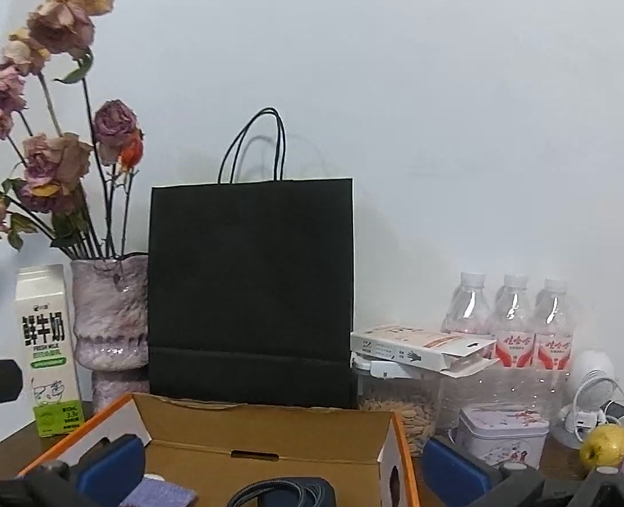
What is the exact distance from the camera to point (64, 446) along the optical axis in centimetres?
33.1

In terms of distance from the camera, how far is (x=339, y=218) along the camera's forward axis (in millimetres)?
457

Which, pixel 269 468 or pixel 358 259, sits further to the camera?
pixel 358 259

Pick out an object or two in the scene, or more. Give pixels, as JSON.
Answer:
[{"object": "coiled grey cable", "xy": [278, 501]}, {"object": "open orange-edged cardboard box", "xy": [391, 440]}]

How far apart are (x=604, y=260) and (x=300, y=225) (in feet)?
1.482

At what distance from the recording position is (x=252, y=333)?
485mm

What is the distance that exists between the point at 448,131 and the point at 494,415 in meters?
0.378

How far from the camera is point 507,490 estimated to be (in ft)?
0.231

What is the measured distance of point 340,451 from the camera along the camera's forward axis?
0.458 meters

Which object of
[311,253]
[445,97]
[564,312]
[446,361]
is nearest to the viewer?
[446,361]

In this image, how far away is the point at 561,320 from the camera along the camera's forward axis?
1.664ft

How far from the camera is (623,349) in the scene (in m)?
0.525

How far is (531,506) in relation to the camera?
0.228 ft

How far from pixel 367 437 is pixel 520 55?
579 millimetres

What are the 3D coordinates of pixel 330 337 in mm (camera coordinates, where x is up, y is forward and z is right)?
(-93, 465, 21)

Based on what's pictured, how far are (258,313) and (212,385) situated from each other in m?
0.108

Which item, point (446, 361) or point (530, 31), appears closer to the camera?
point (446, 361)

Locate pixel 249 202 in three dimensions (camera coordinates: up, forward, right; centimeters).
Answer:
(5.9, 48.6, -7.1)
